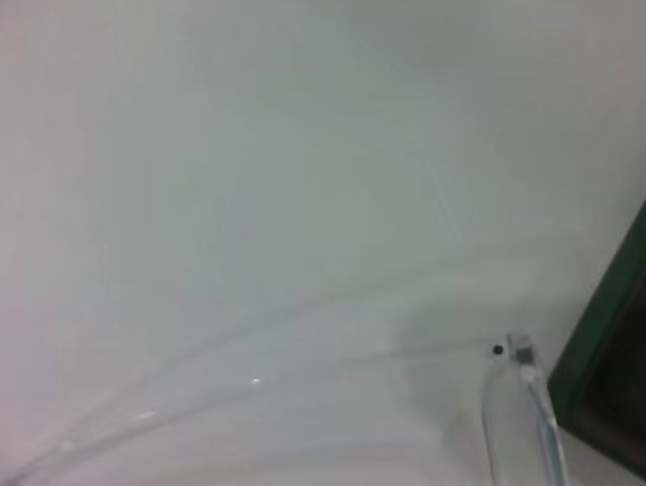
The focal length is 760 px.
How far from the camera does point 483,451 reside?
0.22 metres

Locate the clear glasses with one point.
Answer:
(523, 423)

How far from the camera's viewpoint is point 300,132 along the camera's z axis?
0.709ft

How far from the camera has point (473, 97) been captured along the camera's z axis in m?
0.22

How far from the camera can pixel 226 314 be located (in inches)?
8.37

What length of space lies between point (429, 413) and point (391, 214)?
59 millimetres

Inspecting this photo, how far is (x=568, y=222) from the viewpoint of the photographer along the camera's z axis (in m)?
0.23

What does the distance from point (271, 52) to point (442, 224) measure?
0.229 ft

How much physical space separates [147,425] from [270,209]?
0.07m

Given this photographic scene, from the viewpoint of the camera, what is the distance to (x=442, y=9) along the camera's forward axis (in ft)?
0.73

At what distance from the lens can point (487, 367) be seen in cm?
22.4

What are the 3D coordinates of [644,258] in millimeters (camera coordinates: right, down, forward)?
(93, 4, 220)

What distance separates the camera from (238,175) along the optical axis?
21.3 centimetres

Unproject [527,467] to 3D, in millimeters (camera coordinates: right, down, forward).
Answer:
(60, 66, 225)

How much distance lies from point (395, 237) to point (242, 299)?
0.156ft
